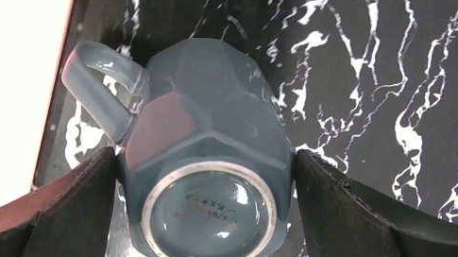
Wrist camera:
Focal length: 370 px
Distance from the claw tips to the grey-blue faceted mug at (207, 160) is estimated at 3.2cm.
